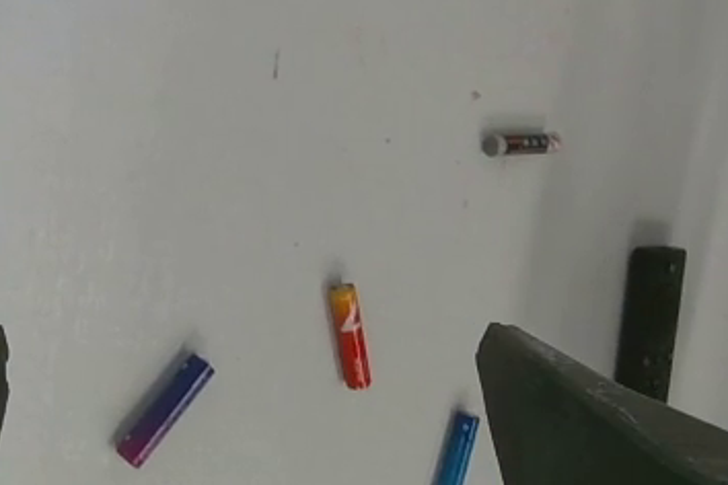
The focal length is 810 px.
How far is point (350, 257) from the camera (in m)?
0.320
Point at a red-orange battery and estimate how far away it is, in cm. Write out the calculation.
Position in the image: (342, 299)
Edges: (340, 284), (360, 389)
Span in the image = √((360 − 340)² + (389 − 284)²) = 107 px
Physical span ≈ 4.4 cm
Distance from the camera = focal length × physical span ÷ span in the image = 810 × 4.4 ÷ 107 = 33.3 cm
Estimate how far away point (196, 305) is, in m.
0.284
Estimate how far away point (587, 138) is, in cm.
39.4
